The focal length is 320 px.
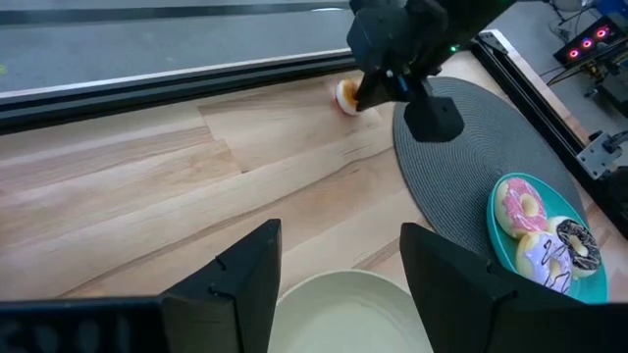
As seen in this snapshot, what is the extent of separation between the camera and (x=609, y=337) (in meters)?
0.04

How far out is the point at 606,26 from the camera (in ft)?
9.40

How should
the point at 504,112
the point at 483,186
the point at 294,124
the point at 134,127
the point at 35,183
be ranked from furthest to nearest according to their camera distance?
the point at 504,112, the point at 483,186, the point at 294,124, the point at 134,127, the point at 35,183

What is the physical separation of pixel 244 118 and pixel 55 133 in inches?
6.59

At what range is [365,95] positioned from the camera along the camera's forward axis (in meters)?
0.39

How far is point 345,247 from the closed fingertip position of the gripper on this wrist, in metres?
0.22

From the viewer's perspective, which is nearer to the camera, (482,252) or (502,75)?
(482,252)

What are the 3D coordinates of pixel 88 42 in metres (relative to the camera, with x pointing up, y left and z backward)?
(0.566, 0.943, -1.299)

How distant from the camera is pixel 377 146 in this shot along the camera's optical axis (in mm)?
411

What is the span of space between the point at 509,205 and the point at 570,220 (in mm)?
109

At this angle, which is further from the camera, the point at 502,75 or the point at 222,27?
the point at 222,27

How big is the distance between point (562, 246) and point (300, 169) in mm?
328

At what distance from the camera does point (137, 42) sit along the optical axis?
54.72 inches

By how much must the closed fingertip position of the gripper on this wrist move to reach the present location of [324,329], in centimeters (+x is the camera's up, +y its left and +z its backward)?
(-11.2, 0.4, -16.6)

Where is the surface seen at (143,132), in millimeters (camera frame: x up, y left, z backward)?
(44, 163, -298)

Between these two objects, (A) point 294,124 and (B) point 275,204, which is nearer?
(B) point 275,204

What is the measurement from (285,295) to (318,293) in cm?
3.5

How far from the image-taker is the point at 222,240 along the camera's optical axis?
0.919ft

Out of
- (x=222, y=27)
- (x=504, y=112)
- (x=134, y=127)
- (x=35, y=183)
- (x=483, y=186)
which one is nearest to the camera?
(x=35, y=183)

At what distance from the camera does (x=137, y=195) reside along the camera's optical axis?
0.27 m

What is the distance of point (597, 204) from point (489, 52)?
1.129 ft

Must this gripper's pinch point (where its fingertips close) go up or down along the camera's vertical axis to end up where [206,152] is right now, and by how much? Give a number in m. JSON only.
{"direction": "up", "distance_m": 0.046}

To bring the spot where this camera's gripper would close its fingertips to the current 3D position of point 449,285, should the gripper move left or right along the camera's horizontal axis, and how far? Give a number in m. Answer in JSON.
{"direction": "right", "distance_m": 0.022}

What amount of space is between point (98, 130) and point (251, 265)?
0.28m

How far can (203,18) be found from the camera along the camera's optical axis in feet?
5.26

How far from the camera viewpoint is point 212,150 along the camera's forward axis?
0.32 metres

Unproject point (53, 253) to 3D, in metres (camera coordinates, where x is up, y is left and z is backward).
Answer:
(-0.054, 0.192, -0.229)
